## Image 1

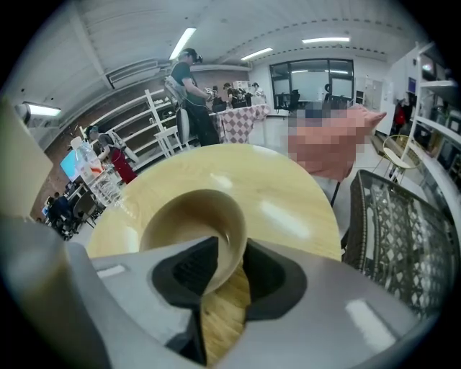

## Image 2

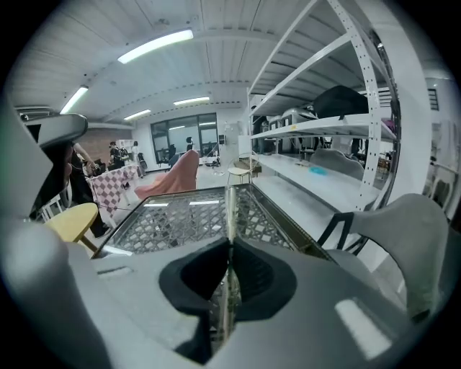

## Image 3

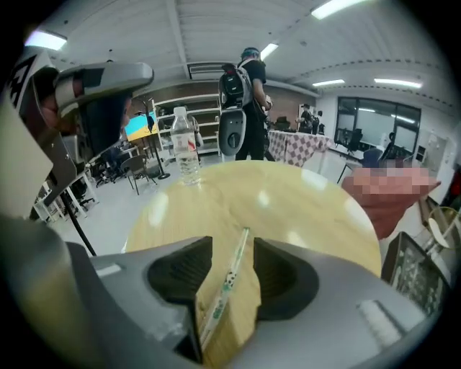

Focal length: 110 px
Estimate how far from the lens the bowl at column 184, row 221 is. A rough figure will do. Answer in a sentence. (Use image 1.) I'd estimate 14 centimeters.
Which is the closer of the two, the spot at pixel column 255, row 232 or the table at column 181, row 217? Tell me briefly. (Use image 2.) The spot at pixel column 255, row 232, I think.
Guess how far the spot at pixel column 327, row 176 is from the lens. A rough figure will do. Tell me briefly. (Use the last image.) 182 centimeters from the camera.
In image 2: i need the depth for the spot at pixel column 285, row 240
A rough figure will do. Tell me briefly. Estimated at 25 centimeters.
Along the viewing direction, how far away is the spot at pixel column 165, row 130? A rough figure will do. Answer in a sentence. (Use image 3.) I'd say 264 centimeters.
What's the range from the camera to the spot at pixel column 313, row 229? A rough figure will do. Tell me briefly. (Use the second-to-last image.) Approximately 80 centimeters.
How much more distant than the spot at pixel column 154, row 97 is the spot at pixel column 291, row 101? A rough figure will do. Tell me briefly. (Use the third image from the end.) 126 centimeters farther.
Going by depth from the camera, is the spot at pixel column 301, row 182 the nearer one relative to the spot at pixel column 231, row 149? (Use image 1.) yes
